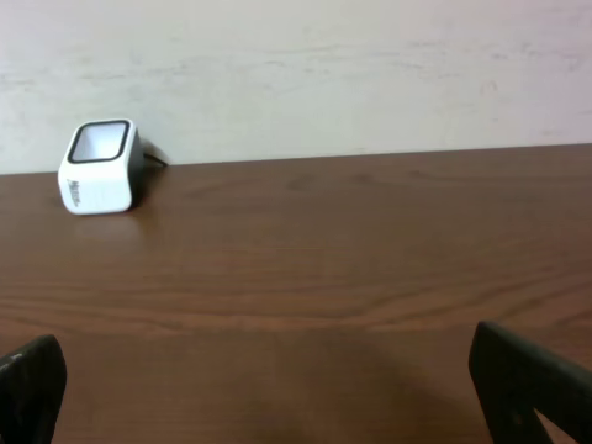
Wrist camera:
how far is the hand from the scanner at the finger tips
No need to be exact. I estimate 44 cm.
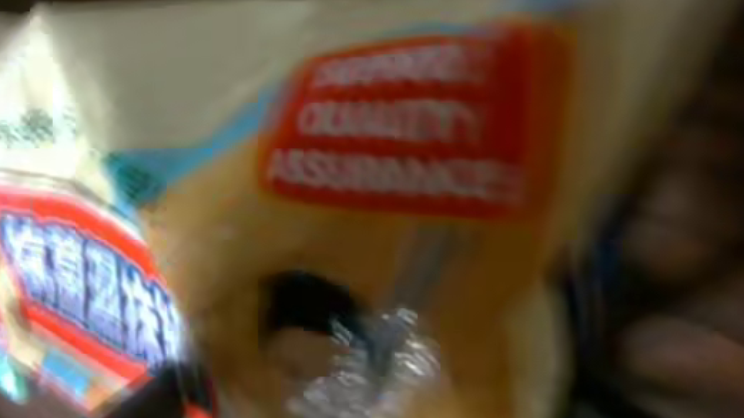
how far is the hand from the blurred bag located at (364, 123) at the finger tips
No need to be exact. I estimate 6 cm.
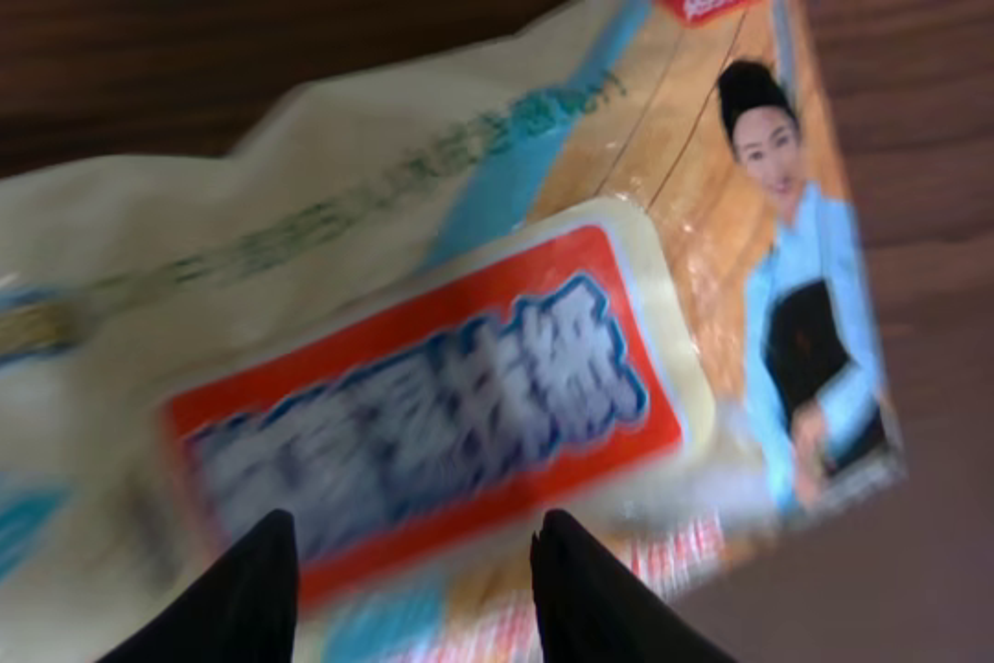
how far is the hand from the snack packet located at (427, 369) at the finger tips
No need to be exact. I estimate 3 cm.
